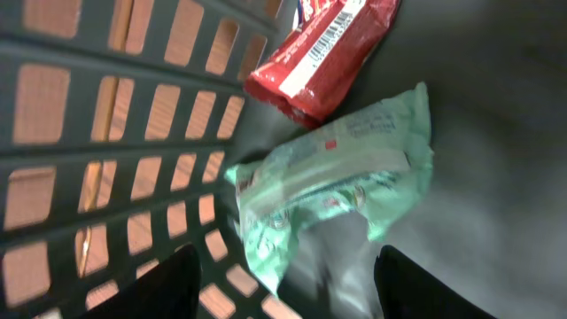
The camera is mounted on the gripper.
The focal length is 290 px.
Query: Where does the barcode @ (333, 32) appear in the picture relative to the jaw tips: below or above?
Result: In the picture, the barcode @ (333, 32) is above the jaw tips.
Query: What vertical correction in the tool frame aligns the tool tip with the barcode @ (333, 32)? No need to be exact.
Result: Go 0.07 m up.
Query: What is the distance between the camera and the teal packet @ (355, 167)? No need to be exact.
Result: 0.12 m, roughly.
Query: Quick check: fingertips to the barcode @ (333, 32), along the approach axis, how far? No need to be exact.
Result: It's 0.08 m.
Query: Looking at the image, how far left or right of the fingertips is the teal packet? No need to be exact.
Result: Just about 0.03 m right.
